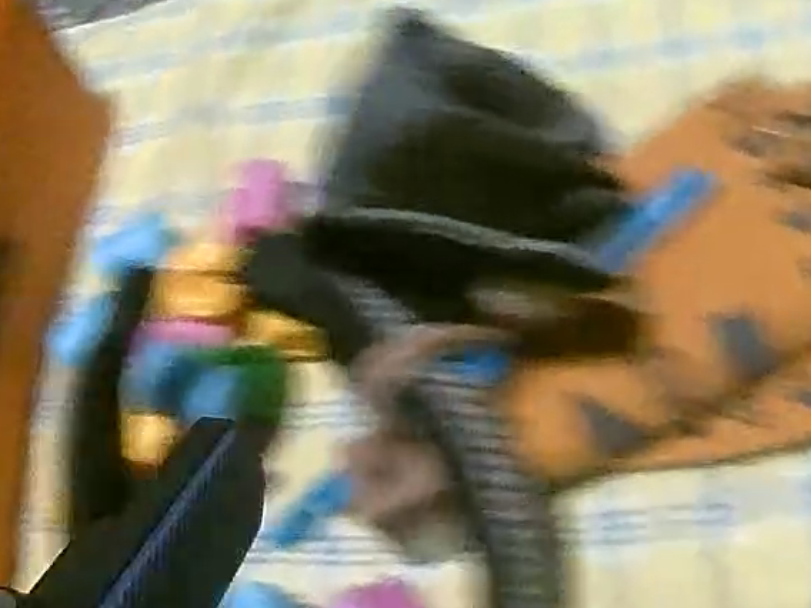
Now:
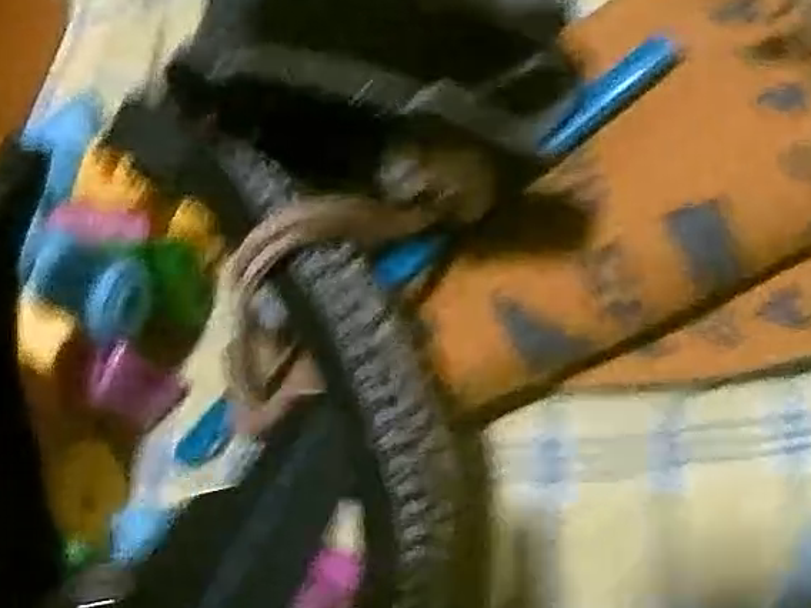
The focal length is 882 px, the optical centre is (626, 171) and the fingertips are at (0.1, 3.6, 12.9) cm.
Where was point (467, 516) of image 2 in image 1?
[552, 575]
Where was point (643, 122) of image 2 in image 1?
[683, 243]
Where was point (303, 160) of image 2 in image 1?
[398, 282]
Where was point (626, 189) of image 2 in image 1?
[669, 300]
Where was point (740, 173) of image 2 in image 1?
[766, 283]
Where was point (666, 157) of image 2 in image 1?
[703, 273]
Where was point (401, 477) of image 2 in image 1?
[509, 544]
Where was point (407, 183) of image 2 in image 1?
[498, 305]
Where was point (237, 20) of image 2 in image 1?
[363, 178]
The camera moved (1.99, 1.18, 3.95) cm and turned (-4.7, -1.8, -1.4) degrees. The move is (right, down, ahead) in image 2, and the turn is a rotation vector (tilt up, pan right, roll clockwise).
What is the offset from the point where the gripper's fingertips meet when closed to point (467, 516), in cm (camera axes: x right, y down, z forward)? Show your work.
Match in image 1: (552, 575)
Lens distortion: significant, but it mostly cancels in the depth
Without the rotation = (552, 575) rotated by (4.7, 1.8, 1.4) degrees = (573, 488)
Parallax in x = 573 - 467 = 106 px
Pixels from centre = 573 - 626 = -53 px
Depth = (focal length · move right - pixels from centre · move ahead) / parallax = (882 · 1.99 - (-53) · 3.95) / 106 = (1755.18 - (-209.35)) / 106 = 1964.53 / 106 = 18.5 cm
Right of the camera ≈ -3.6 cm
Down from the camera ≈ 7.8 cm
Offset = (right, down, depth) - fingertips = (-3.6, 7.8, 18.5) - (0.1, 3.6, 12.9) = (-3.7, 4.2, 5.6) cm
Between the fingers? no
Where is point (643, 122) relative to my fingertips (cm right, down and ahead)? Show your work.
Match in image 1: (683, 243)
Lens distortion: small
Without the rotation = (683, 243) rotated by (4.7, 1.8, 1.4) degrees = (710, 172)
Parallax in x = 710 - 643 = 67 px
Pixels from centre = 710 - 626 = 84 px
Depth = (focal length · move right - pixels from centre · move ahead) / parallax = (882 · 1.99 - 84 · 3.95) / 67 = (1755.18 - 331.8) / 67 = 1423.38 / 67 = 21.2 cm
Right of the camera = (x - centre x) · depth / focal length = (643 - 626) · 21.2 / 882 = 0.4 cm
Down from the camera = (y - centre y) · depth / focal length = (122 - 171) · 21.2 / 882 = -1.2 cm
Offset = (right, down, depth) - fingertips = (0.4, -1.2, 21.2) - (0.1, 3.6, 12.9) = (0.3, -4.8, 8.3) cm
Between the fingers? no
